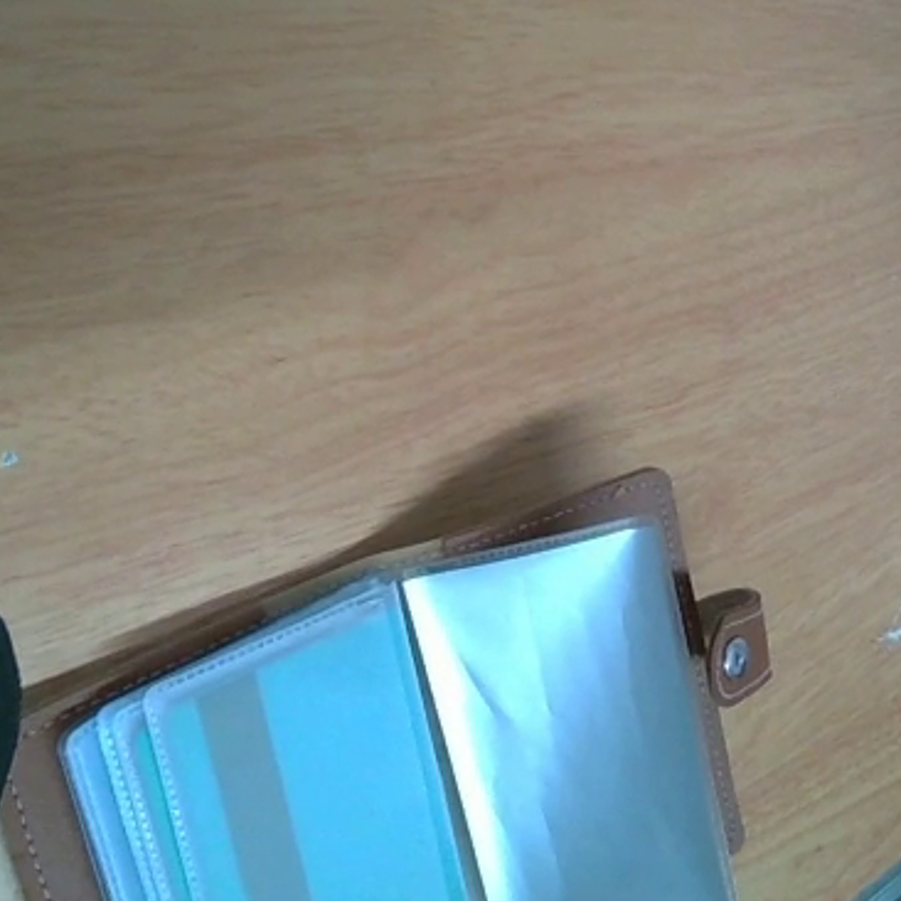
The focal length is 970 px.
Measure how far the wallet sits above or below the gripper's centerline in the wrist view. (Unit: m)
Down by 0.105 m
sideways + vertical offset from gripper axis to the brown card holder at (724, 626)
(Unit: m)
Right by 0.059 m, then down by 0.085 m
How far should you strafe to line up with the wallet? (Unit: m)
Left by 0.001 m
